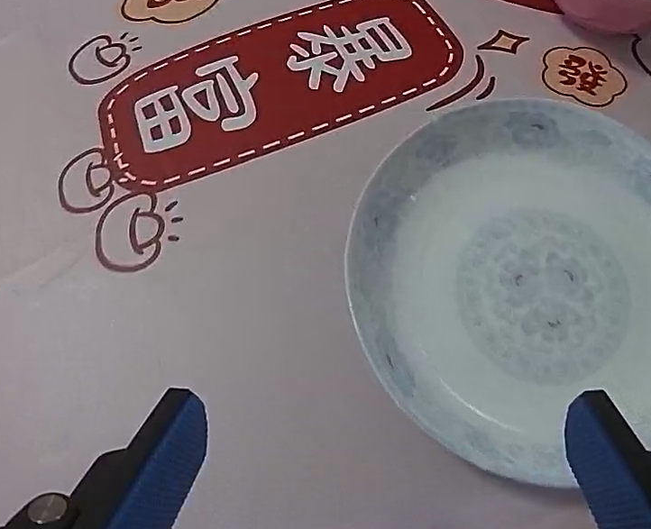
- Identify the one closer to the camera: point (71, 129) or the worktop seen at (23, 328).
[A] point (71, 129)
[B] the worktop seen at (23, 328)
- [B] the worktop seen at (23, 328)
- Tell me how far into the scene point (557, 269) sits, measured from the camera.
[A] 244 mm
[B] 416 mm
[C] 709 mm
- [A] 244 mm
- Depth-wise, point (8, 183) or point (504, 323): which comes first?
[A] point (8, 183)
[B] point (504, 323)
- [B] point (504, 323)
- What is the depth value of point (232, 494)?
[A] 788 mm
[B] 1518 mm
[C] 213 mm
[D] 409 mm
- [C] 213 mm
